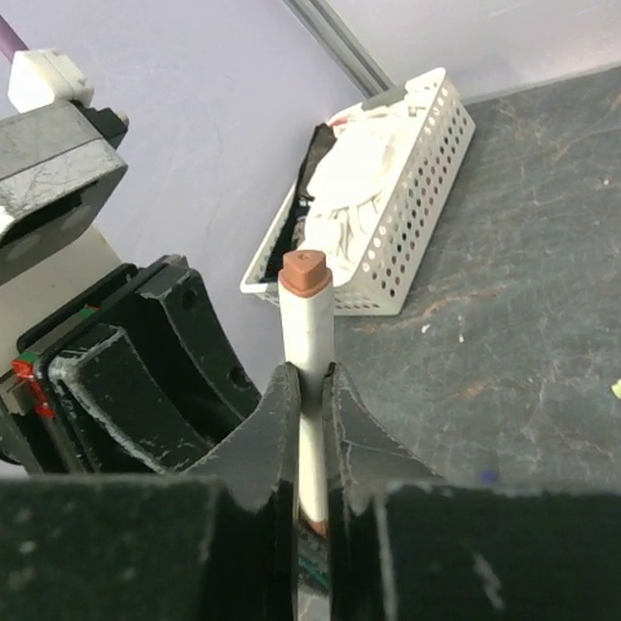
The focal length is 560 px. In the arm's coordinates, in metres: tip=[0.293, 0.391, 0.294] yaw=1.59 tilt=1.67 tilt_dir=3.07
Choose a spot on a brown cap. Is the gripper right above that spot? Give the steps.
Brown cap: at (305, 274)
Going straight down, the gripper lands: right of the image
Offset right in the image: about 0.020 m, ignoring height (the point only appears left of the landing spot because of the viewpoint)
Offset up in the image: about 0.001 m
Image right, in the arm's axes = (cos(yaw), sin(yaw)) = (cos(1.59), sin(1.59)) = (-0.019, 1.000)
Image up, in the arm's axes = (-sin(yaw), cos(yaw)) = (-1.000, -0.019)
Move = offset right * image right + offset up * image up = 0.020 * (-0.019, 1.000) + 0.001 * (-1.000, -0.019) = (-0.001, 0.020) m
New position = tip + move = (0.293, 0.391) + (-0.001, 0.020) = (0.292, 0.411) m
Distance to move = sqrt((-0.001)^2 + 0.020^2) = 0.02002 m
Lined up (within 0.02 m)? 0.02002 >= 0.02, so no
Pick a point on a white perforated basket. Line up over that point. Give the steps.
White perforated basket: at (370, 294)
Going straight down, the gripper lands: right of the image
Offset right in the image: about -0.129 m
Offset up in the image: about 0.318 m
Image right, in the arm's axes = (cos(yaw), sin(yaw)) = (cos(1.59), sin(1.59)) = (-0.019, 1.000)
Image up, in the arm's axes = (-sin(yaw), cos(yaw)) = (-1.000, -0.019)
Move = offset right * image right + offset up * image up = -0.129 * (-0.019, 1.000) + 0.318 * (-1.000, -0.019) = (-0.316, -0.135) m
New position = tip + move = (0.293, 0.391) + (-0.316, -0.135) = (-0.023, 0.256) m
Distance to move = sqrt((-0.316)^2 + (-0.135)^2) = 0.344 m
Lined up to begin with (within 0.02 m)? 0.344 >= 0.02, so no
